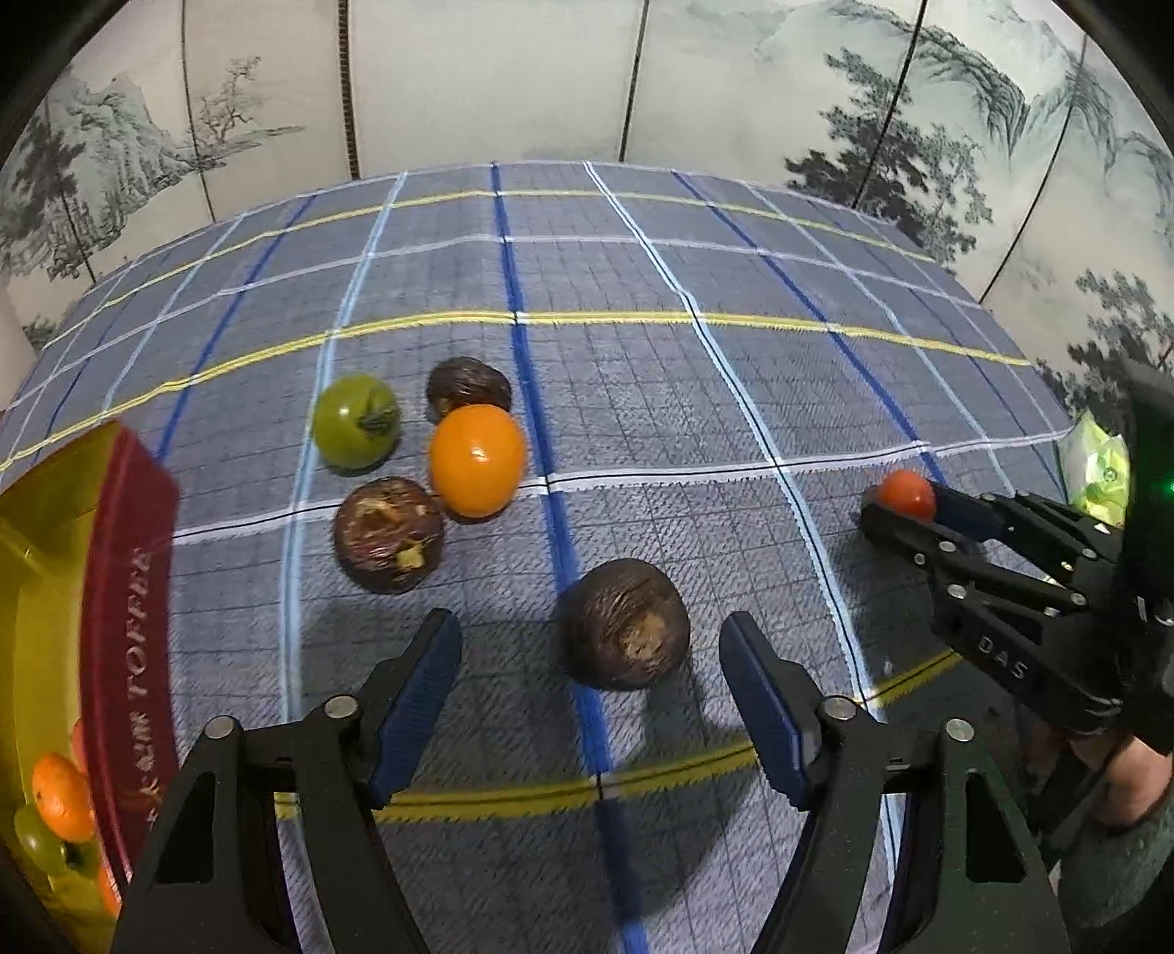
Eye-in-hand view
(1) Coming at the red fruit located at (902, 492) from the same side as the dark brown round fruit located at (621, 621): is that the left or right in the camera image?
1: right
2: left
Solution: 2
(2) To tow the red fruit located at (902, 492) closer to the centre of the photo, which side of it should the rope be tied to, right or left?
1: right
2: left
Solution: 2
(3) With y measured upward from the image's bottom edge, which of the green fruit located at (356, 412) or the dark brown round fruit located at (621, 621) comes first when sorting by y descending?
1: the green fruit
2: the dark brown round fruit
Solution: 1
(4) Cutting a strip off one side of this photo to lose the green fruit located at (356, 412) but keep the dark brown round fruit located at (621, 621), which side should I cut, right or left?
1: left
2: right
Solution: 1
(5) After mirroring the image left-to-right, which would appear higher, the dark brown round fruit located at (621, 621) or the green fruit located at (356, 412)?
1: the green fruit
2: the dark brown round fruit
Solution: 1
